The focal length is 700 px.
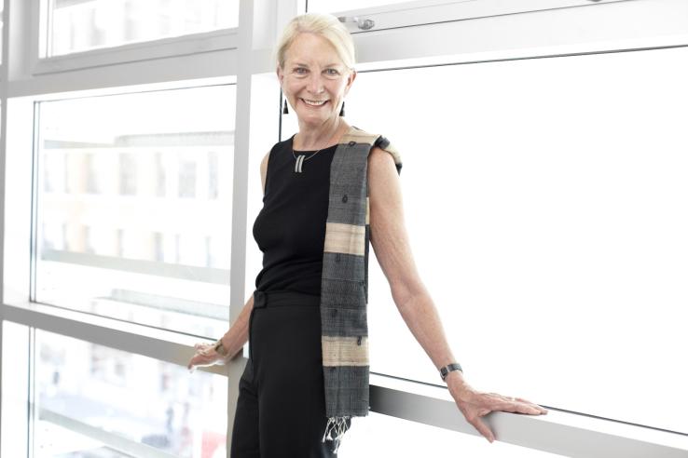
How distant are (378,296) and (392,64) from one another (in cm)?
61

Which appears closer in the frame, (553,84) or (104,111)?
(553,84)

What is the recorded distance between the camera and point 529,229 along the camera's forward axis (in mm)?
1594

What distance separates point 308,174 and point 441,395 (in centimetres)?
60

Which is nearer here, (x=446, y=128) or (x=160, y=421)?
(x=446, y=128)

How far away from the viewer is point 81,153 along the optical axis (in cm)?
273

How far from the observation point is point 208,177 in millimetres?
2264

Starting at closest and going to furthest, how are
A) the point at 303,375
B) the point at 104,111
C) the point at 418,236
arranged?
1. the point at 303,375
2. the point at 418,236
3. the point at 104,111

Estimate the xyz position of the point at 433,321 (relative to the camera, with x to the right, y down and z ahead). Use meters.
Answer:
(0.18, 0.19, 1.41)

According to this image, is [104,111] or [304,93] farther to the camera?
[104,111]

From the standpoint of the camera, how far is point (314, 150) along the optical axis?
5.22 ft

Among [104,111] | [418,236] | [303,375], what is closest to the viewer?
[303,375]

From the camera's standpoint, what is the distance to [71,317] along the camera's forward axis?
2551mm

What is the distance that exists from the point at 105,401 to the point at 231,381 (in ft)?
3.08

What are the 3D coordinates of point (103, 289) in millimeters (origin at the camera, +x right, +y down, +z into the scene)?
(-921, 230, 2660)

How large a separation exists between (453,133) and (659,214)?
20.2 inches

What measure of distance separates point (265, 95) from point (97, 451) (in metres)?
1.62

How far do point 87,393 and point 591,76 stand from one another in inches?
86.9

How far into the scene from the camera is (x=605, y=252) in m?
1.50

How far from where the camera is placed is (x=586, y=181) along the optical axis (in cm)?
151

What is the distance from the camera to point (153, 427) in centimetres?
250

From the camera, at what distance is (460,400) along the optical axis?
1388mm

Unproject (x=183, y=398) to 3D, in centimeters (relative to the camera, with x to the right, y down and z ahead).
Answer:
(-55, 58, 239)
